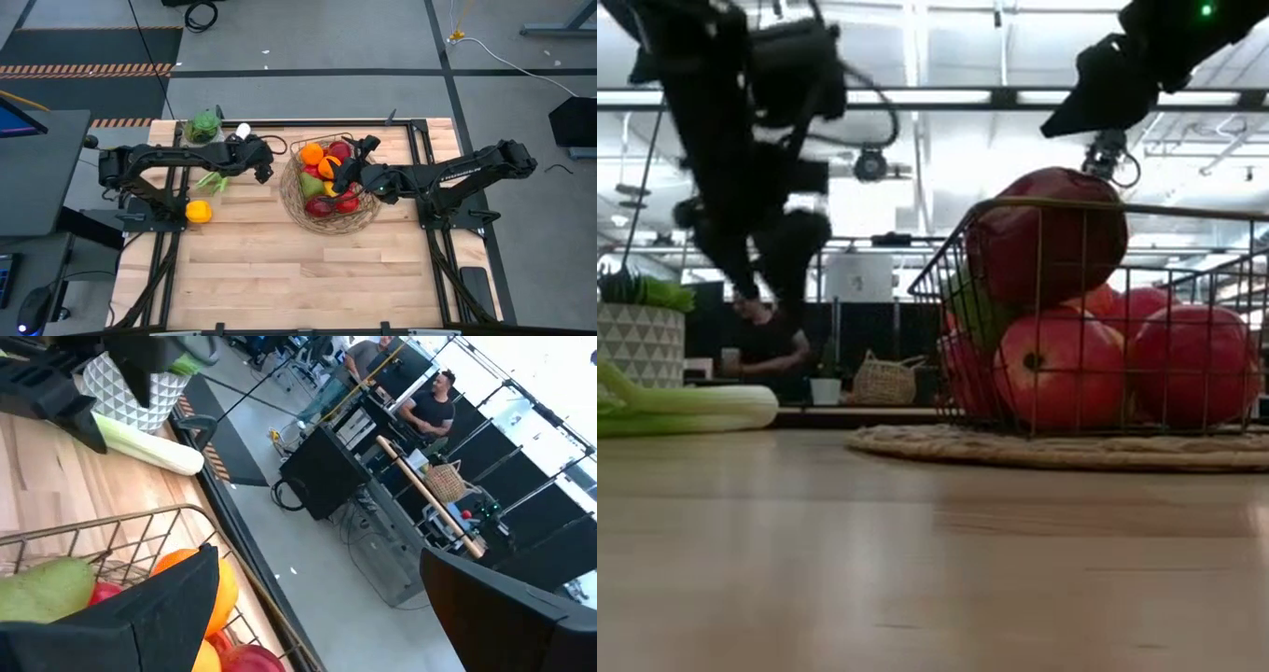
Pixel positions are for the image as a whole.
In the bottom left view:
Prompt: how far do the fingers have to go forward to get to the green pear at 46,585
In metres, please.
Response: 0.033 m.

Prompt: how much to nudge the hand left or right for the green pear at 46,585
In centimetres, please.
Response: Left: 13.9 cm.

